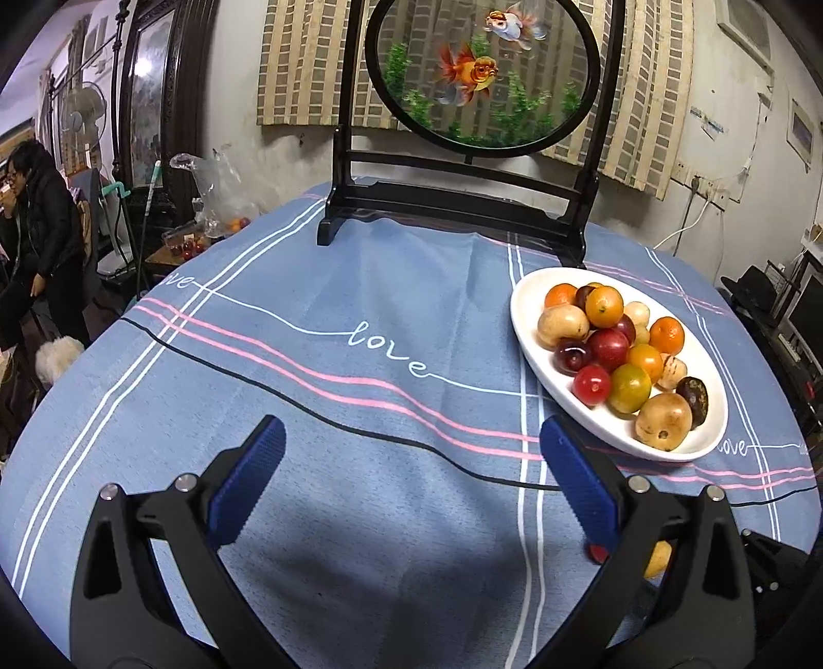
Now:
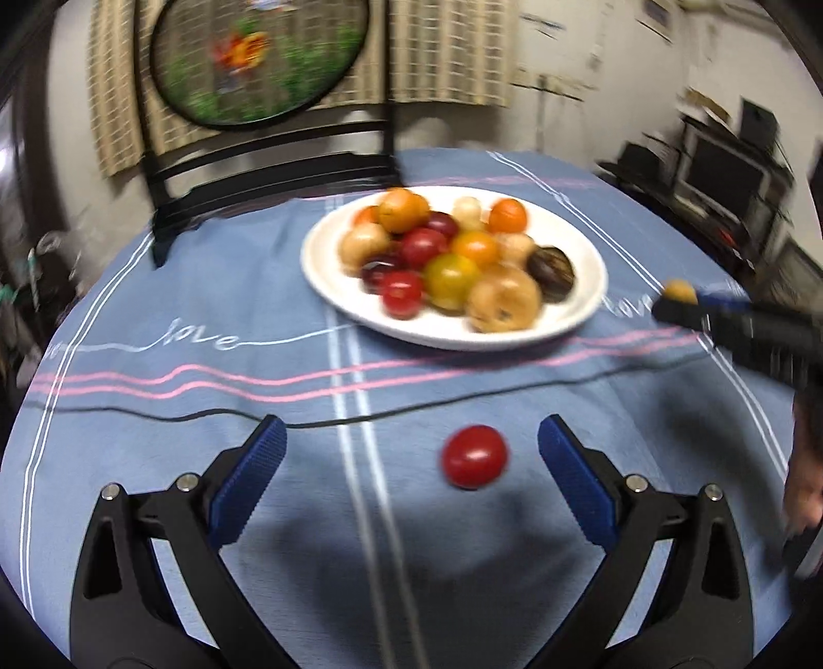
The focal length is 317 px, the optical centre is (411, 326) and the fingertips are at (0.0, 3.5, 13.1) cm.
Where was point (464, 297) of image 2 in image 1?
[639, 408]
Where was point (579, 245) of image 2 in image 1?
[713, 380]
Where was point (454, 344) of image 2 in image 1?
[622, 444]
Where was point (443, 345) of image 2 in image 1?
[613, 443]
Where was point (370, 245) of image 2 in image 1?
[574, 329]
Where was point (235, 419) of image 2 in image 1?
[430, 457]
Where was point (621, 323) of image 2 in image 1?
[721, 459]
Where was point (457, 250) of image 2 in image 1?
[637, 361]
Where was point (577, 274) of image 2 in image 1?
[708, 408]
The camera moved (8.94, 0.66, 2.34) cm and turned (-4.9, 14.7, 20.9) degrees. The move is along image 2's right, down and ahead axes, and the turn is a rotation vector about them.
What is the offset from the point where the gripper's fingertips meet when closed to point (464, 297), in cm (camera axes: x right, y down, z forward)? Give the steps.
Match in image 1: (639, 408)
Lens distortion: too large to triangulate
Depth ≈ 20.3 cm
Right of the camera = (x − centre x) × depth / focal length = (464 − 411) × 20.3 / 317 = 3.4 cm
Down from the camera = (y − centre y) × depth / focal length = (297 − 326) × 20.3 / 317 = -1.9 cm
From the fingertips = (right, down, depth) − fingertips = (3.4, -1.9, 20.3) − (0.0, 3.5, 13.1) = (3.4, -5.4, 7.2) cm
Would the fingertips close on that exact spot? no
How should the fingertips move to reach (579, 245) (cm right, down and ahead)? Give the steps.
Match in image 1: (713, 380)
Lens distortion: too large to triangulate
Depth ≈ 26.3 cm
Right of the camera ≈ 15.9 cm
Down from the camera ≈ -7.7 cm
From the fingertips = (right, down, depth) − fingertips = (15.9, -7.7, 26.3) − (0.0, 3.5, 13.1) = (15.9, -11.2, 13.2) cm
Would the fingertips close on that exact spot? no
